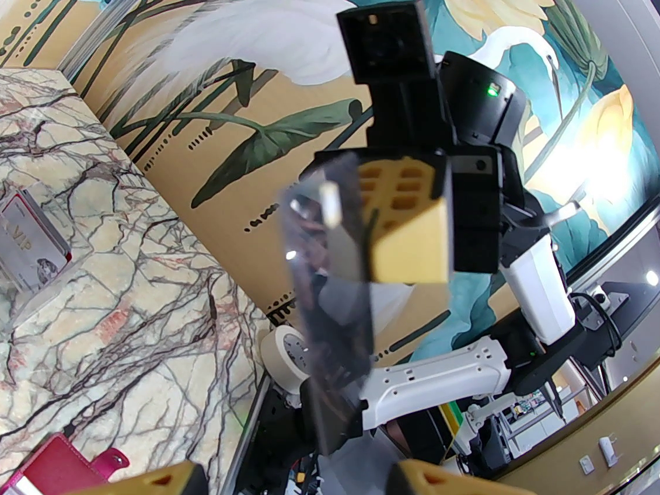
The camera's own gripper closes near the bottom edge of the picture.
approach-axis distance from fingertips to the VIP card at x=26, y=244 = 229 millimeters
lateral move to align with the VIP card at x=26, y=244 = left 238 millimeters
